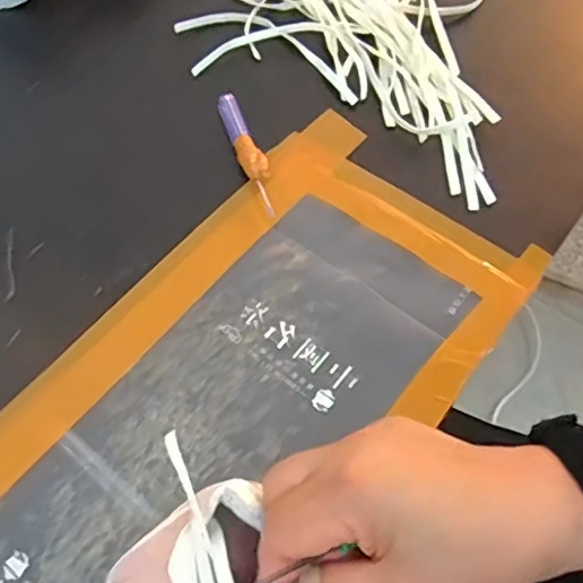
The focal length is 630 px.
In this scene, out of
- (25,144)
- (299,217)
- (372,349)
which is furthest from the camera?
(25,144)

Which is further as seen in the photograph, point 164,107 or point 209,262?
point 164,107

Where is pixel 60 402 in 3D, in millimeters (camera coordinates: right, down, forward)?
(-139, 67, 381)

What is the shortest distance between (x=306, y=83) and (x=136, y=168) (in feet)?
0.662

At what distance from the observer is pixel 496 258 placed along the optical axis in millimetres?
420

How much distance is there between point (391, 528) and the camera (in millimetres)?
249

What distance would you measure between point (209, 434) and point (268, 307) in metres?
0.088

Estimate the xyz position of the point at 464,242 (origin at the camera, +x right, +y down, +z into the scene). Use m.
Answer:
(0.117, -0.033, 0.430)

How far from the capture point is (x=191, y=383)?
0.384 metres

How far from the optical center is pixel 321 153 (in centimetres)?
47.3

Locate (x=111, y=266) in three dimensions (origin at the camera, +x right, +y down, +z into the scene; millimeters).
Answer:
(-178, -25, 622)

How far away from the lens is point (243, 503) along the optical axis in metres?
0.289

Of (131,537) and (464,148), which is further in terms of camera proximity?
(464,148)

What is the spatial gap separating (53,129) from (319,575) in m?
0.502

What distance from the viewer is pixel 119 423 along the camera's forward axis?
373 mm

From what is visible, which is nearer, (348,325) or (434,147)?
(348,325)

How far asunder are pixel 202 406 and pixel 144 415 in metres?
0.035

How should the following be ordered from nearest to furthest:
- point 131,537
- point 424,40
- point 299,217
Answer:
point 131,537 < point 299,217 < point 424,40

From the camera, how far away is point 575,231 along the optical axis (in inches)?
49.44

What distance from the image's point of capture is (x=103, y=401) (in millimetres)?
379

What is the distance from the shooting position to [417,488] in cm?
25.3

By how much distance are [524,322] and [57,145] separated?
3.075ft

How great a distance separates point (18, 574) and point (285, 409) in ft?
0.544
